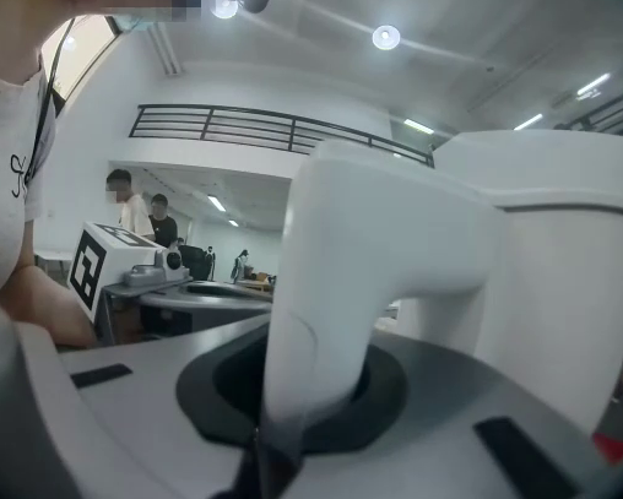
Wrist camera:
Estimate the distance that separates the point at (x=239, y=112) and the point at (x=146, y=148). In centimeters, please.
175.5 centimeters
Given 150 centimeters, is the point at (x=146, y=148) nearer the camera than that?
no
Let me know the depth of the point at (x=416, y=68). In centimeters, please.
273.2 centimeters
